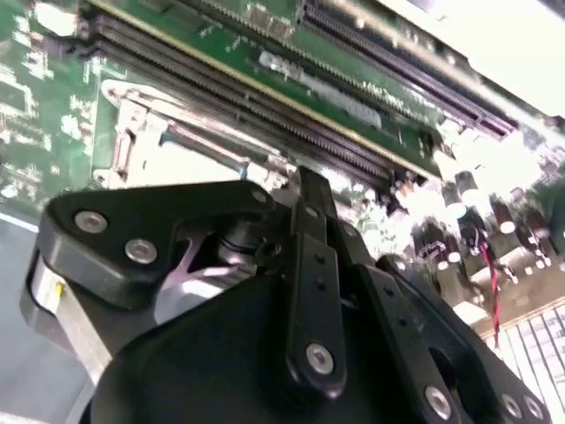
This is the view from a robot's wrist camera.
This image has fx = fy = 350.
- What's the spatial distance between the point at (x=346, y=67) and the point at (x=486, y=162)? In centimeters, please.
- 7.5 centimeters
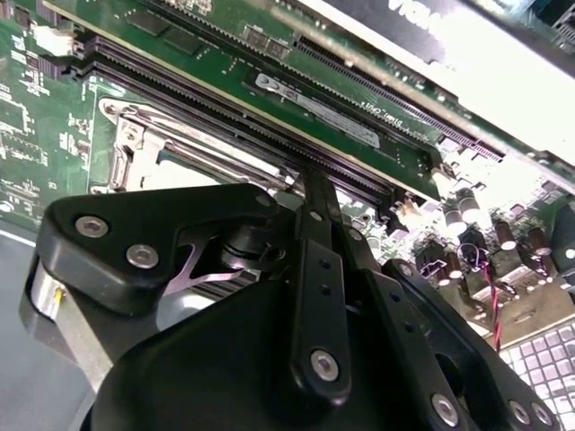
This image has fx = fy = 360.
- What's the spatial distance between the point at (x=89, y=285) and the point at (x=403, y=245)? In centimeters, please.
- 15.5 centimeters
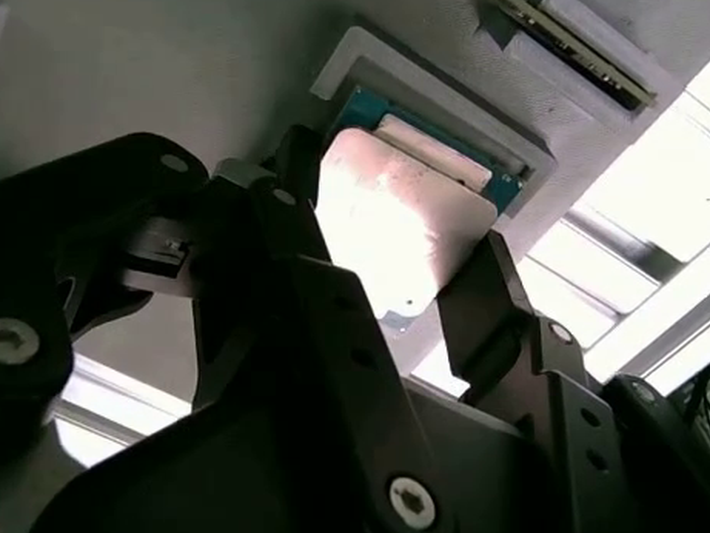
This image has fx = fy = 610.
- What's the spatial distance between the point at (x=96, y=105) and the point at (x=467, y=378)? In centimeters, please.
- 10.9 centimeters
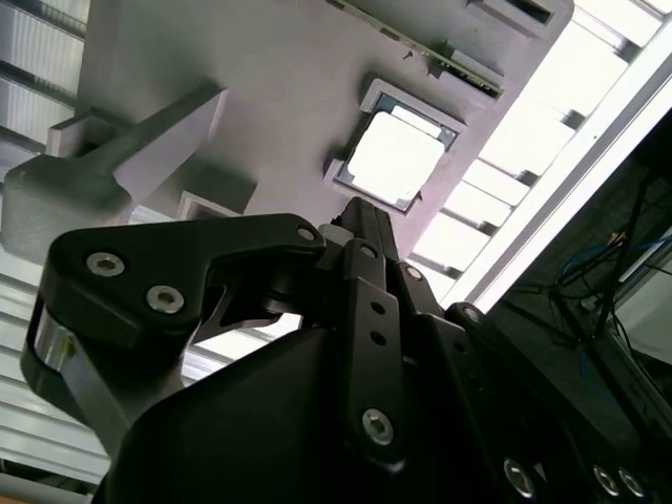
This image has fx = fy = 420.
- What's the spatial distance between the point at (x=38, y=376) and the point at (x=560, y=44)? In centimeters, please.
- 25.6 centimeters
